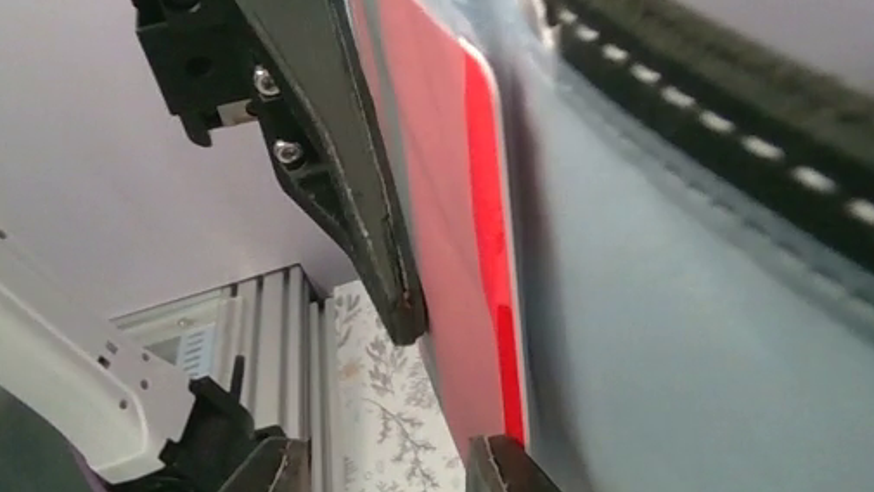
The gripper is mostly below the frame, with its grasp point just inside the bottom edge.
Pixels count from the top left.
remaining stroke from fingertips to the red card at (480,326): 9 millimeters
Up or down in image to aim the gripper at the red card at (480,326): up
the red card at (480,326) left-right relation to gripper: right
